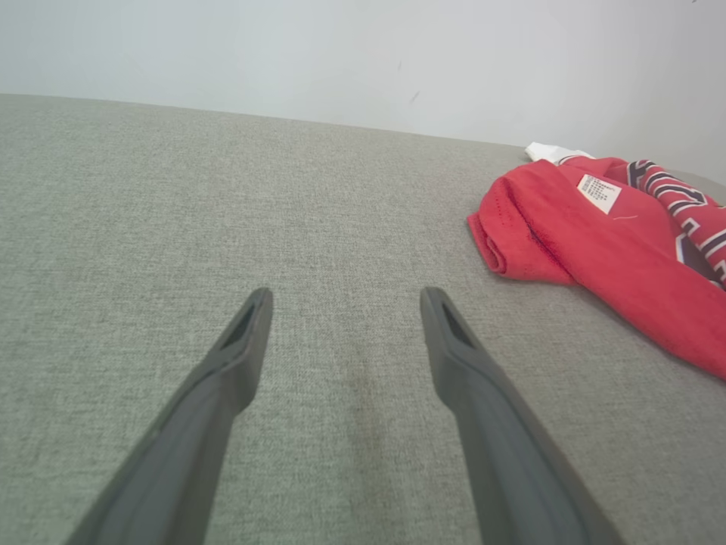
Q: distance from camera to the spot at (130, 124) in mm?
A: ~282mm
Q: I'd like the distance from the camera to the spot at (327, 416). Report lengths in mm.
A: ~138mm
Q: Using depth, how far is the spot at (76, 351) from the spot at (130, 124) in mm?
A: ~225mm
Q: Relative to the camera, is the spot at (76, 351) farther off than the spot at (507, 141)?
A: no
